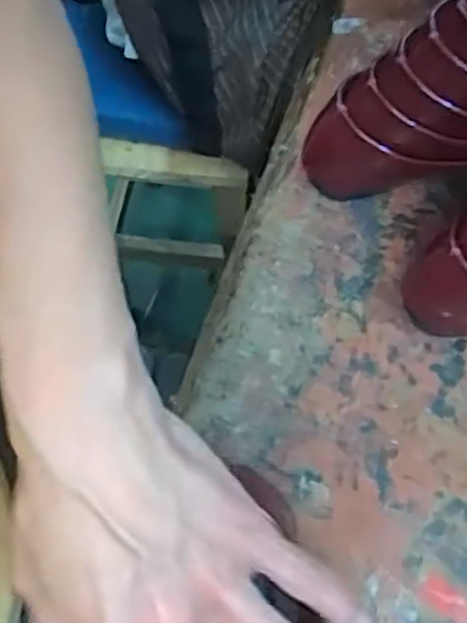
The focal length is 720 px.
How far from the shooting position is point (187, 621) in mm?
294

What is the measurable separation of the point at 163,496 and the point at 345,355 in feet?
0.543

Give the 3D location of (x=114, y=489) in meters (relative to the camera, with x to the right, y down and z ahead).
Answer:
(-0.044, 0.064, 0.281)

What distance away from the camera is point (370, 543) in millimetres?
387

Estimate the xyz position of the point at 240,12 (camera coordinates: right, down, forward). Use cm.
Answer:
(0.6, -23.5, 53.9)

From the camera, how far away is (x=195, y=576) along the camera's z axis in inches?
11.39

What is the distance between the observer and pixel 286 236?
451mm

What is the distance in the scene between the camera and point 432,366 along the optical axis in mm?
420

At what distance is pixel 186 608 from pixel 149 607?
14 millimetres

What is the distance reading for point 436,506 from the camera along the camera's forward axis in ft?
1.285

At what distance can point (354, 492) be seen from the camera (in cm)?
39.6

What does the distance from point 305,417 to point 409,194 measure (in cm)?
16.2

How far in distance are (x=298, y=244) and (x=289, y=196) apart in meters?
0.037

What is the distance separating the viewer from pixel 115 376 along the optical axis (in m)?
0.282

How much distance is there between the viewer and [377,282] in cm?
43.9

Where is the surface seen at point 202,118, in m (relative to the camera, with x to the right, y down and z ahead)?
(-0.028, -0.179, 0.640)
